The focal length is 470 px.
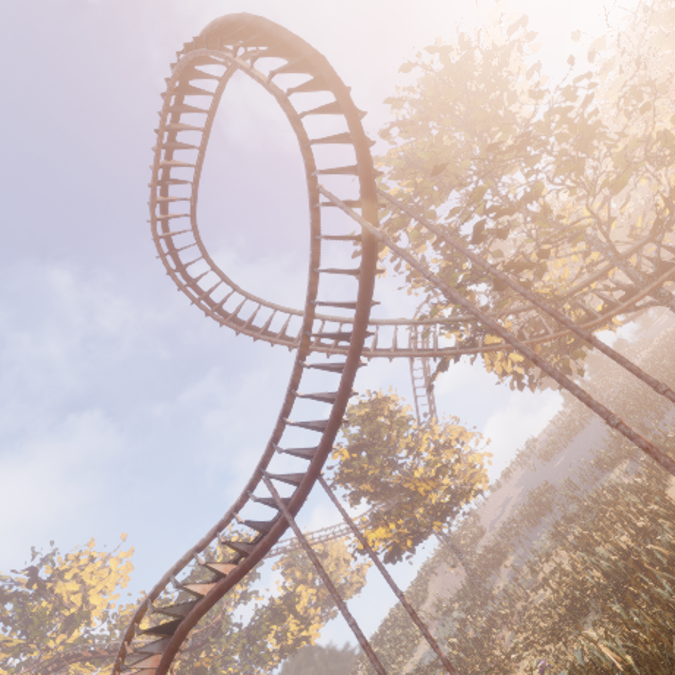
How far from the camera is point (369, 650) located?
10747 millimetres

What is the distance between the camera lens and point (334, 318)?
860 inches

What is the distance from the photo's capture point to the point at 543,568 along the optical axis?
104 feet

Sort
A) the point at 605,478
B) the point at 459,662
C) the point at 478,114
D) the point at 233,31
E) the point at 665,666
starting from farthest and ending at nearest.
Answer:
the point at 605,478 > the point at 459,662 > the point at 478,114 > the point at 233,31 > the point at 665,666

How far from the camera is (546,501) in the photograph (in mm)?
40987

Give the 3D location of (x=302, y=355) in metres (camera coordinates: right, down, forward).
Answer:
(-0.96, 0.40, 12.47)

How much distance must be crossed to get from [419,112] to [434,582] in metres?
52.0

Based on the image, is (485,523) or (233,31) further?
(485,523)

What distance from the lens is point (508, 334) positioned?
8.34 metres

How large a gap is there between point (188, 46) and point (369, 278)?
10032 millimetres

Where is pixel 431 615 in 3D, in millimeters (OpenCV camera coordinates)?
(8469, 25238, 45821)

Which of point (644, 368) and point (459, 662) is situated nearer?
point (459, 662)

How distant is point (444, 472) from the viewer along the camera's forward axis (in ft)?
101

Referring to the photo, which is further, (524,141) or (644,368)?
(644,368)

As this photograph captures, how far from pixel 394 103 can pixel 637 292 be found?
12.4 meters

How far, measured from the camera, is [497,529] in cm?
5088

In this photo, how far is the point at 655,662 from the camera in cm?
1148

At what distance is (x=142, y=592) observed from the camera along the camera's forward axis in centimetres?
5388

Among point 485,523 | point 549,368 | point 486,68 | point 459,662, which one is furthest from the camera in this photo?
point 485,523

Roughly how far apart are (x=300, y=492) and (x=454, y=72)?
56.3ft

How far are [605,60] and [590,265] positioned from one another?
818 centimetres

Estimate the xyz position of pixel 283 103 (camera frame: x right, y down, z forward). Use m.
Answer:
(-1.40, -6.05, 11.49)

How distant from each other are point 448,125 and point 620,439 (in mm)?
29304
